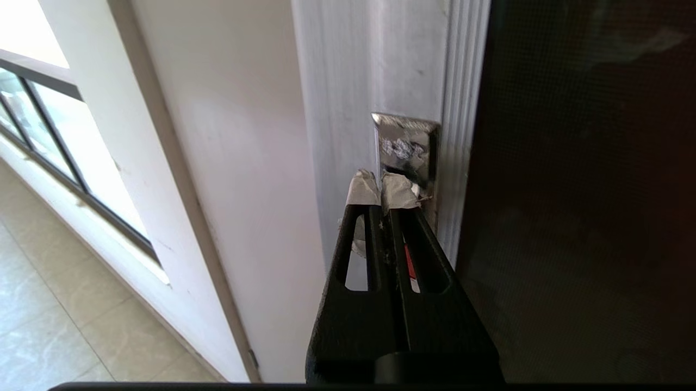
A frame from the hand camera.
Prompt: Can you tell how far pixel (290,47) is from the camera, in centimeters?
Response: 40.4 centimeters.

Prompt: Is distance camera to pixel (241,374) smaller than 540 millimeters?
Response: No.

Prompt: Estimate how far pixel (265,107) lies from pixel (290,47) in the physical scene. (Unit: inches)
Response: 4.0 inches.

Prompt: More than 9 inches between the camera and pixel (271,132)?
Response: Yes.

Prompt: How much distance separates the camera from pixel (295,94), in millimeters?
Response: 435 millimeters.

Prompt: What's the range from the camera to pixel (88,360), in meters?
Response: 1.776 meters.

